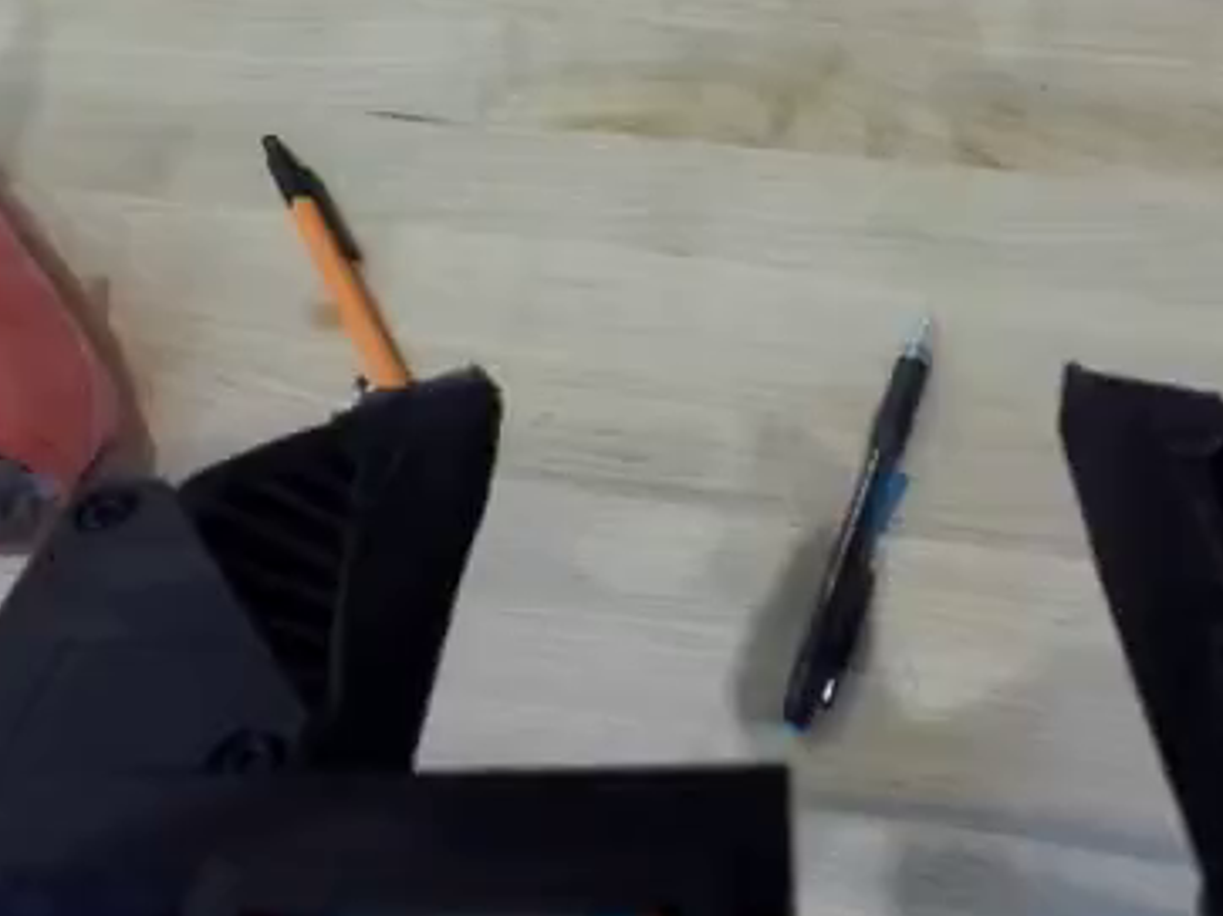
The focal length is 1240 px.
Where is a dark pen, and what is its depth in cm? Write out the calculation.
Pixel: (856, 528)
Edge pixels: (800, 732), (931, 337)
Size in pixels = √((931 − 800)² + (732 − 337)²) = 416 px
True size ≈ 13.8 cm
Depth = focal length × true size / size in pixels = 1240 × 13.8 / 416 = 41.1 cm
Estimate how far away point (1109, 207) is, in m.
0.442
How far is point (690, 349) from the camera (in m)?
0.444
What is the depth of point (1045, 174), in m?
0.448
